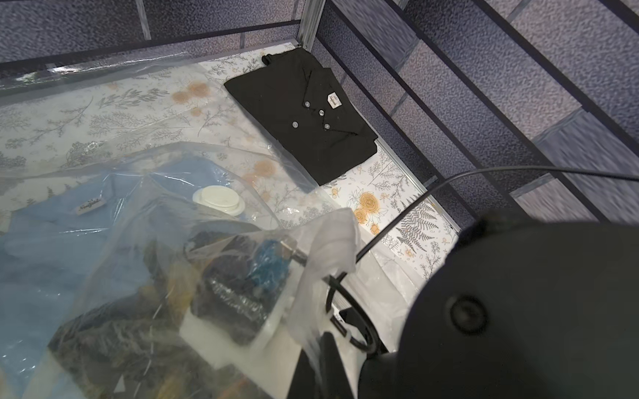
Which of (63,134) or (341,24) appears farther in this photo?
(341,24)

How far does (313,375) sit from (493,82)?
0.56 meters

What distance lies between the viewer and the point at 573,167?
43.4 centimetres

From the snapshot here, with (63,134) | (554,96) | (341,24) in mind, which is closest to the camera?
(63,134)

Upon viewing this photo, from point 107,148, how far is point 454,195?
2.269 feet

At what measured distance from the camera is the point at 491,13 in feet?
1.39

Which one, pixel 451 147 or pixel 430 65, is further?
pixel 451 147

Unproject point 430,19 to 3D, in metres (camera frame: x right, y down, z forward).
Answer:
(0.214, -0.325, 0.488)

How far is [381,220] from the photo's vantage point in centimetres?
50.1

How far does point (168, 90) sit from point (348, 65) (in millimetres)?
435

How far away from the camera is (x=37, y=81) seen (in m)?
0.37

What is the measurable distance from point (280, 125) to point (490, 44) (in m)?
0.40

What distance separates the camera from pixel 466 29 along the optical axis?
0.46 meters

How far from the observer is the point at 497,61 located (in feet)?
1.46

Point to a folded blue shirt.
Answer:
(52, 245)

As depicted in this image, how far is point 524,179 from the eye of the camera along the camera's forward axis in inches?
19.36

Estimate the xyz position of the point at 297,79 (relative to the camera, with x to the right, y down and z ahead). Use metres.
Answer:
(-0.051, -0.253, 0.561)

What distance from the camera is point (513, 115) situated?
1.519ft
